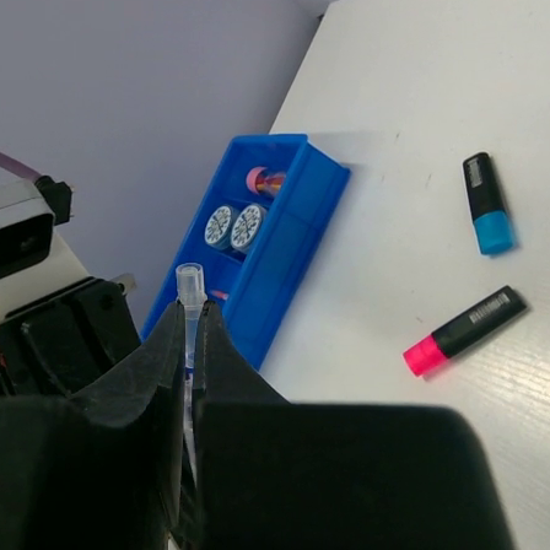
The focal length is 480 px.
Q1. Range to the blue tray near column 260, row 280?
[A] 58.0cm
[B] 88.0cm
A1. A

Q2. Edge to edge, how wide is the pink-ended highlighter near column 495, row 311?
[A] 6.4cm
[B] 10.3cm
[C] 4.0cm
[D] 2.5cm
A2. D

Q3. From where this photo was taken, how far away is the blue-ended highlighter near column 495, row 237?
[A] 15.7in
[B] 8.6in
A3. A

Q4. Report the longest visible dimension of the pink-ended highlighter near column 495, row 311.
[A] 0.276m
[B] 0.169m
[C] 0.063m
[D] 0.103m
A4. D

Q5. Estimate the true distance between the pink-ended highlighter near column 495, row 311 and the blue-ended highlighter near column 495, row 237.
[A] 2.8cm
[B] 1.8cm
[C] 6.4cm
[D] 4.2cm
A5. C

